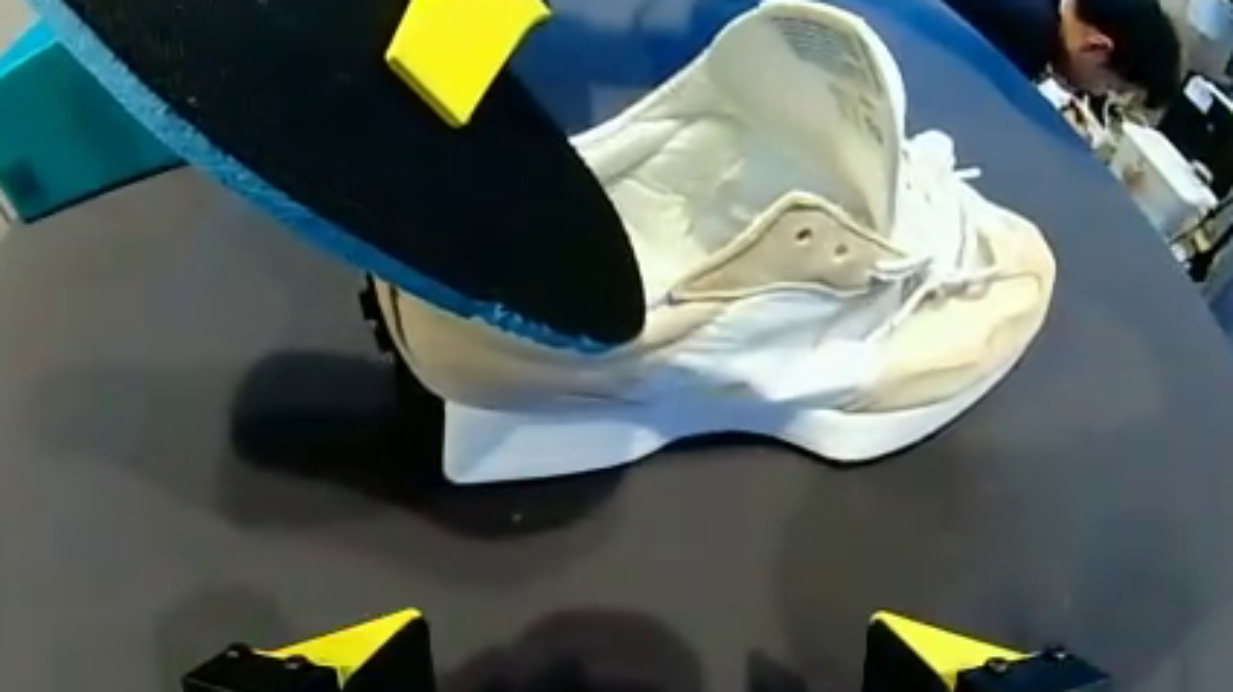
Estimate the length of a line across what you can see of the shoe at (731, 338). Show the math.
True span ≈ 14.7 cm
Endpoints: (582, 135), (816, 454)
Span in the image = √((816 - 582)² + (454 - 135)²) = 396 px
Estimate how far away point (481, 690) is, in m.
0.184
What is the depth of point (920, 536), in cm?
22.4
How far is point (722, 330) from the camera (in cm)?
17.6
